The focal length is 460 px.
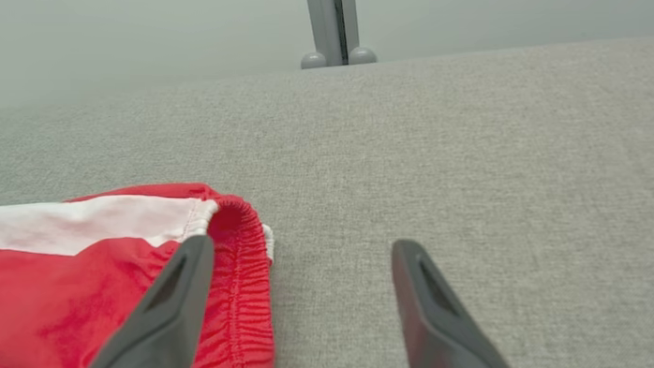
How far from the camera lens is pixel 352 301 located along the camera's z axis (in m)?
0.197

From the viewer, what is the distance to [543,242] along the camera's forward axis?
209 millimetres

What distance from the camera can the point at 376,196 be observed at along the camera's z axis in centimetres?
24.5

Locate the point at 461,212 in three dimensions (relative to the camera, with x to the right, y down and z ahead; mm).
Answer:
(66, 14, 229)

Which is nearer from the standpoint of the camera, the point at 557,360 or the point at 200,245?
the point at 200,245

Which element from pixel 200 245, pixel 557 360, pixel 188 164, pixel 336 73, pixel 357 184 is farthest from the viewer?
pixel 336 73

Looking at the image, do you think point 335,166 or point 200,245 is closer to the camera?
point 200,245

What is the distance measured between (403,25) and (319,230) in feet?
1.575

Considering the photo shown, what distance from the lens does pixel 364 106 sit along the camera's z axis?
32.2 centimetres

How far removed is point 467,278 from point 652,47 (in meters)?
0.267

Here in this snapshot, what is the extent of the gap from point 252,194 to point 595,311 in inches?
6.92

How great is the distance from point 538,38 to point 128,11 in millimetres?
561

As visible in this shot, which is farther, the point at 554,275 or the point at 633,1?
the point at 633,1

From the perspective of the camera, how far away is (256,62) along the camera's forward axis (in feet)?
2.256

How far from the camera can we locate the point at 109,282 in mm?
199

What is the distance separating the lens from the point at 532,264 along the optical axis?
20.1cm

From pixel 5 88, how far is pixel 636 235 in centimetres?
91.3

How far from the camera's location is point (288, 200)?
0.253 m

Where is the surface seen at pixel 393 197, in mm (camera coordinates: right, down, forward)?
(35, 7, 244)

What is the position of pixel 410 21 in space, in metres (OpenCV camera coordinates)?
(0.110, -0.216, 0.633)

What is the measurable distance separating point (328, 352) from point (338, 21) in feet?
1.810

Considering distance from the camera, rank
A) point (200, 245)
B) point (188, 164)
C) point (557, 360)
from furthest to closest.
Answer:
point (188, 164), point (557, 360), point (200, 245)

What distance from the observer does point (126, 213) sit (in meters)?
0.226
